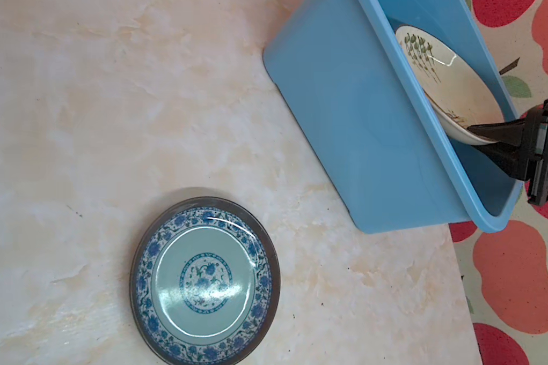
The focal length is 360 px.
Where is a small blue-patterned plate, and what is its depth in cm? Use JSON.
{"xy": [204, 276], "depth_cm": 35.3}
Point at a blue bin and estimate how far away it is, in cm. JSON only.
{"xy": [408, 177], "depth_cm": 40.9}
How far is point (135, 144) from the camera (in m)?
0.345
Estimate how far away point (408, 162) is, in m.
0.399
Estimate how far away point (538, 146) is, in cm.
36.3
